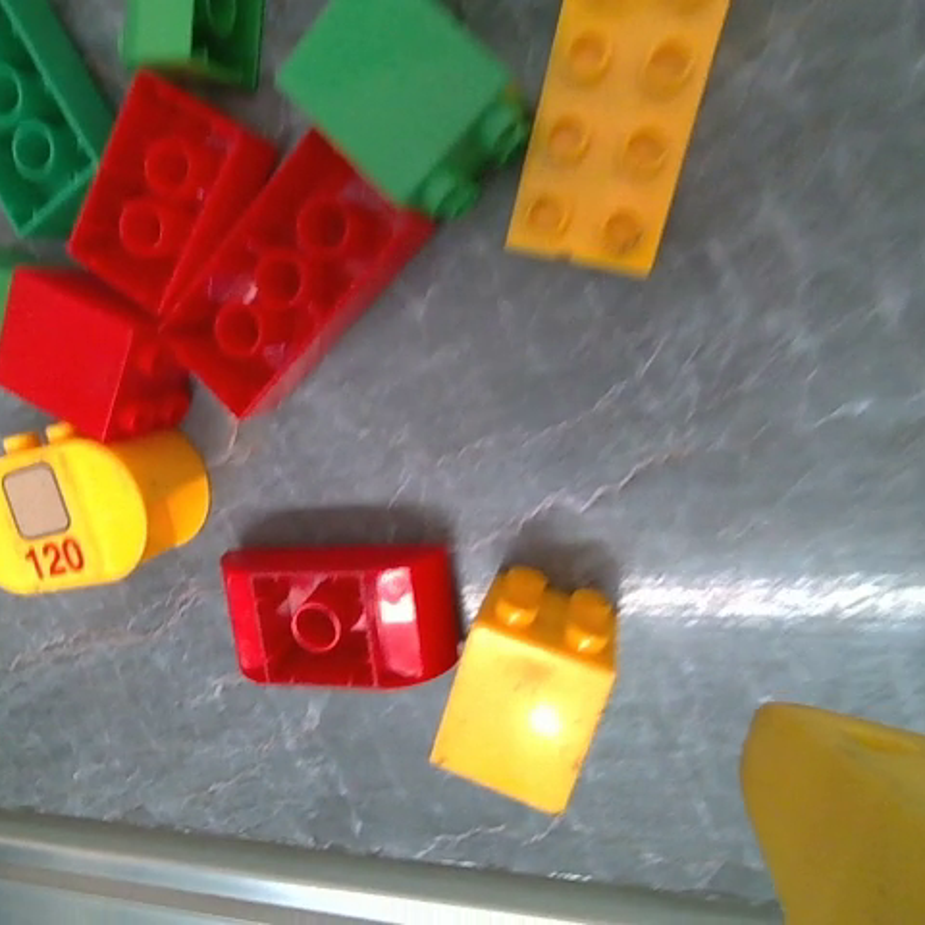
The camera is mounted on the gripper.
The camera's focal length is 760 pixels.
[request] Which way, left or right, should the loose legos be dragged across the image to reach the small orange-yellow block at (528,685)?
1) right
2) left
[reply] 1)
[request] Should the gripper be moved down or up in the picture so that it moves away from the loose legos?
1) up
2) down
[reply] 2)
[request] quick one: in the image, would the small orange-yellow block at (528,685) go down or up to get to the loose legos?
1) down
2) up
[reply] 2)
